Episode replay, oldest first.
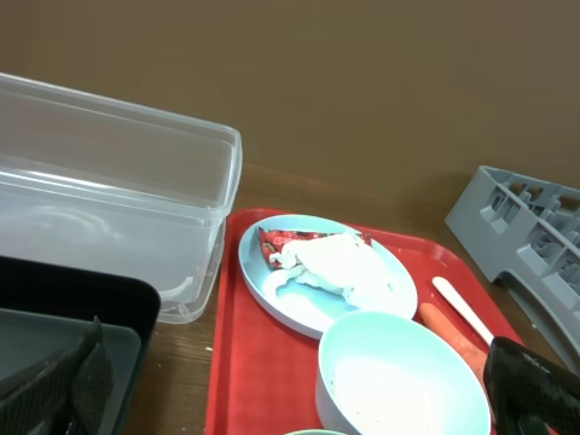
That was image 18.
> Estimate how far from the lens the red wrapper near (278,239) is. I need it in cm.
41.9
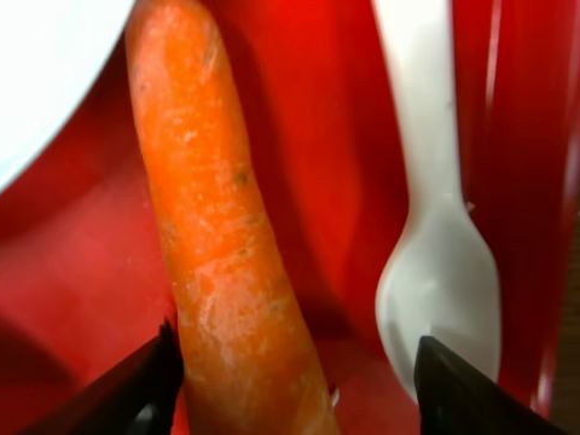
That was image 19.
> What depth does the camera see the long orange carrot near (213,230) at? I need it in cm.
7.1
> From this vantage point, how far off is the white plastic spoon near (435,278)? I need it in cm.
9.2
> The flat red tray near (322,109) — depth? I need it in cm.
9.4
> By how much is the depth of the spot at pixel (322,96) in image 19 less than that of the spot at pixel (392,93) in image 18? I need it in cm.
45.5
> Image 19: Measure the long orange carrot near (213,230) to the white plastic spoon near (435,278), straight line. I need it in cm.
5.4
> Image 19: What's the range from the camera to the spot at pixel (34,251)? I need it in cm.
9.2
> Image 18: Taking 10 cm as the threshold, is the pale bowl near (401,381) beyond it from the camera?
Yes.
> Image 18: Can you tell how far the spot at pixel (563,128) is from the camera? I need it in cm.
58.0
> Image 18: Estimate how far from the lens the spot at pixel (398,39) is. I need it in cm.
51.2
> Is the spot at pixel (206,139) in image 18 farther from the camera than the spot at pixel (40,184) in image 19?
Yes.
